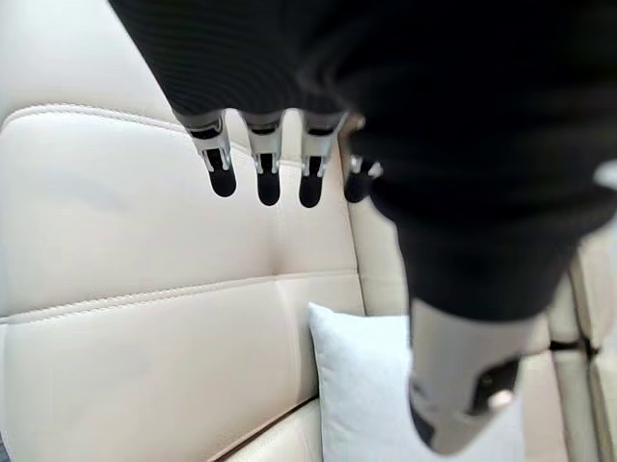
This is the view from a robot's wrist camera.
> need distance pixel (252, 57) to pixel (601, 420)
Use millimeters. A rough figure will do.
1020 mm
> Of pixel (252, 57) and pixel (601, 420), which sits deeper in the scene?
pixel (601, 420)
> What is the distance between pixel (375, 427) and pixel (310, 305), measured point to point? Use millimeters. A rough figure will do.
222 mm
